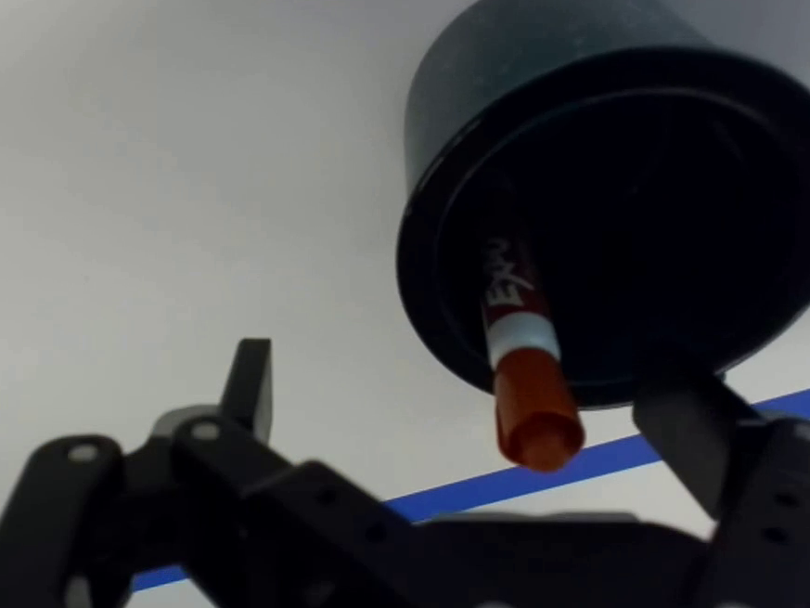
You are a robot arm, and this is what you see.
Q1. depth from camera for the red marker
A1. Estimated at 6 in.

